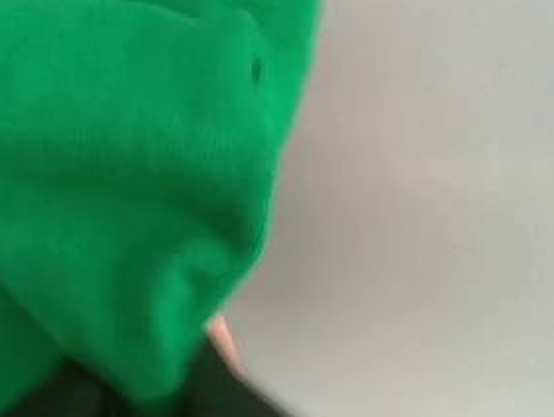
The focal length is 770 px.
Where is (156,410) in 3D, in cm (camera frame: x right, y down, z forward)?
(-1.7, 2.8, 10.6)

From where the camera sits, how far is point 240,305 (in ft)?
1.059

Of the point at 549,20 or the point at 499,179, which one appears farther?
the point at 499,179

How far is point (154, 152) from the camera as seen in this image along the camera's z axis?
0.435 ft

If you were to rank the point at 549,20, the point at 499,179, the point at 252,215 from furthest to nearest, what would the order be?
the point at 499,179 → the point at 549,20 → the point at 252,215

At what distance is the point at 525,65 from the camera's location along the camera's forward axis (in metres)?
0.224

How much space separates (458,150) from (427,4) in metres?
0.044

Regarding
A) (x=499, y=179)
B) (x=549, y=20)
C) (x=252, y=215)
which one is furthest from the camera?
(x=499, y=179)

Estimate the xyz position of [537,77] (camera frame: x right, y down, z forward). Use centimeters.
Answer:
(6.9, -3.5, 22.3)

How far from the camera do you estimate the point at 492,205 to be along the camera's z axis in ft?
0.800

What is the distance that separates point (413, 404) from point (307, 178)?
0.298ft

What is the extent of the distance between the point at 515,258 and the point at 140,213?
145 millimetres

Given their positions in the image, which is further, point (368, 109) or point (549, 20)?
point (368, 109)

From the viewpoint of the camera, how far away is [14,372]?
15.1 centimetres

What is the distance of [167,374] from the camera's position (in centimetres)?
10.9

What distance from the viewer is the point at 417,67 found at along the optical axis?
0.242 metres

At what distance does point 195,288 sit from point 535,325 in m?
0.152

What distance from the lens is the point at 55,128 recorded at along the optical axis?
0.137 m

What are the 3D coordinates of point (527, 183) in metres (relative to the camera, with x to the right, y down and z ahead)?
(0.071, -0.007, 0.235)

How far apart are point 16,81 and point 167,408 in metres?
0.071

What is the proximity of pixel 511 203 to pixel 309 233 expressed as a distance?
76 mm

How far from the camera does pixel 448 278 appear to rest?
0.261 m
